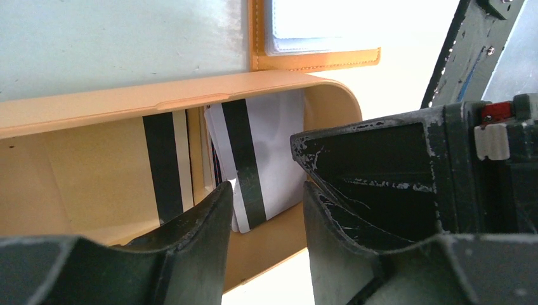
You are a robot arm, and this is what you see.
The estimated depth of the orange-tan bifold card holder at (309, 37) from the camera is 14.4 cm.
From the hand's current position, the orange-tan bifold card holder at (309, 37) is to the right.
